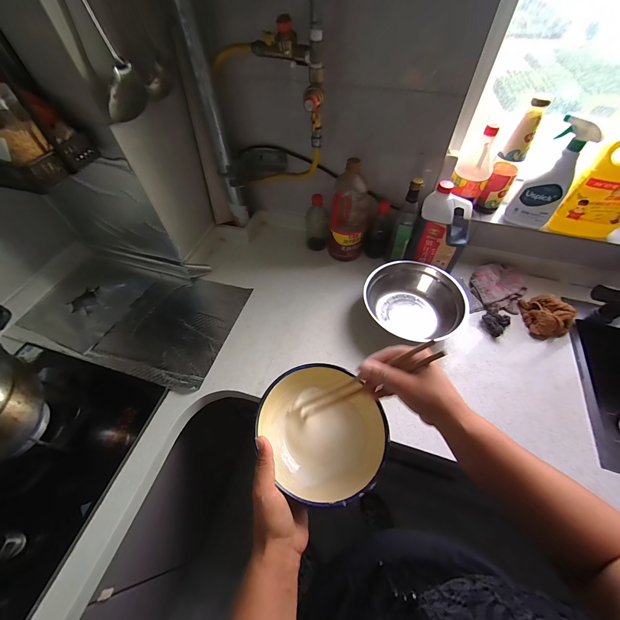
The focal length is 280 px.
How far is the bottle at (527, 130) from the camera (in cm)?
67.1
